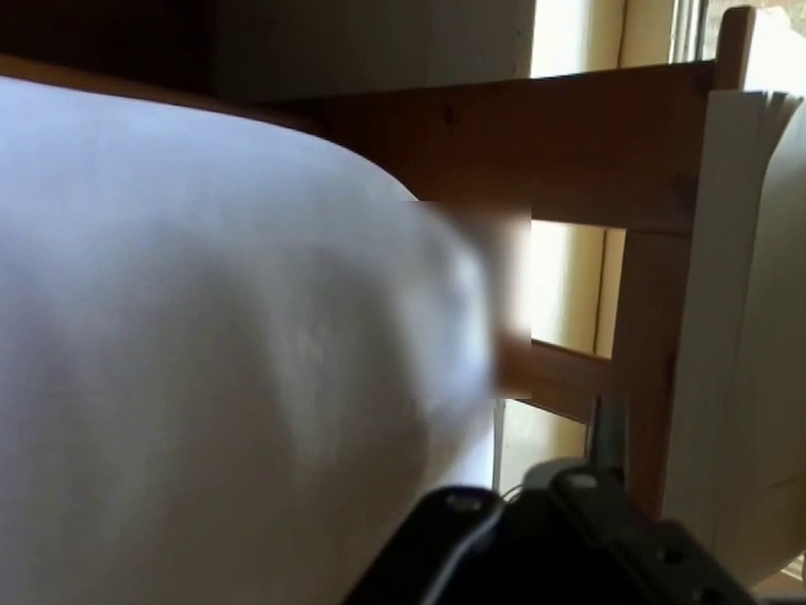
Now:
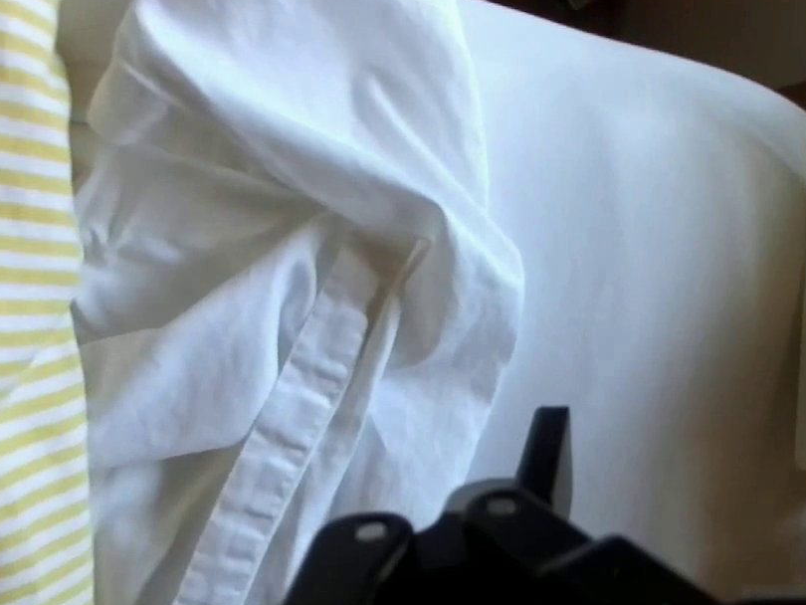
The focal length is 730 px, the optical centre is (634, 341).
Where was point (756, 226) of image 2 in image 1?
[288, 323]
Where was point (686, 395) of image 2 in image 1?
[216, 539]
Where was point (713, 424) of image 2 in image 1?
[263, 558]
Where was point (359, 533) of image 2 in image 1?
on the gripper
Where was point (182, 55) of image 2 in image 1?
out of view
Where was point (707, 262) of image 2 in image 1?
[221, 380]
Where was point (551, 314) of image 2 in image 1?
out of view
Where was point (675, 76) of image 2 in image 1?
[154, 138]
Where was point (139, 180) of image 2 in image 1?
out of view
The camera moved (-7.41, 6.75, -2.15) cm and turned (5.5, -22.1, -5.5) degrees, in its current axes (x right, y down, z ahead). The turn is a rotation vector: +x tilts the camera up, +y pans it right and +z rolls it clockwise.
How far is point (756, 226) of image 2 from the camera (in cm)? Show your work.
In image 1: (288, 323)
Lens distortion: small
Without the rotation = (288, 323) rotated by (-5.5, 22.1, 5.5) degrees = (592, 375)
Shift in x = 592 − 756 = -164 px
Pixels from centre = 592 − 634 = -42 px
Depth = (focal length × move right − pixels from centre × move ahead) ÷ shift = (730 × (-7.41) − (-42) × (-2.15)) ÷ (-164) = (-5409.3 − 90.3) ÷ (-164) = -5499.6 ÷ (-164) = 33.5 cm
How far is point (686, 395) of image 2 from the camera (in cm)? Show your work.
In image 1: (216, 539)
Lens distortion: small
Without the rotation = (216, 539) rotated by (-5.5, 22.1, 5.5) degrees = (512, 561)
Shift in x = 512 − 686 = -174 px
Pixels from centre = 512 − 634 = -122 px
Depth = (focal length × move right − pixels from centre × move ahead) ÷ shift = (730 × (-7.41) − (-122) × (-2.15)) ÷ (-174) = (-5409.3 − 262.3) ÷ (-174) = -5671.6 ÷ (-174) = 32.6 cm
